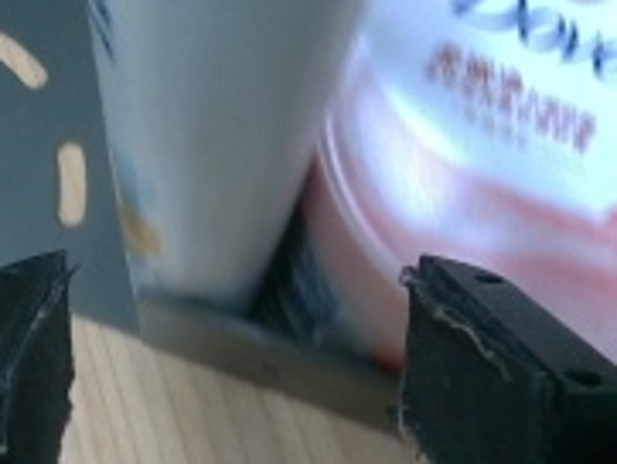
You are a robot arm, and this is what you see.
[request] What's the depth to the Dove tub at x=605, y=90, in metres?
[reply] 0.148 m.
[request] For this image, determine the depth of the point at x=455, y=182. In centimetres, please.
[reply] 13.6 cm.
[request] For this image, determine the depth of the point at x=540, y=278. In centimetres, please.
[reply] 13.2 cm.
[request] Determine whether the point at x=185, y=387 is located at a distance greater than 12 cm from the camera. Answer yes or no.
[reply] Yes.
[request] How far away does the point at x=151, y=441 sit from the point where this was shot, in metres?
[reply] 0.178 m.
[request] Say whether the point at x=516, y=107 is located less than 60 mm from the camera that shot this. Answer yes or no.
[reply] No.
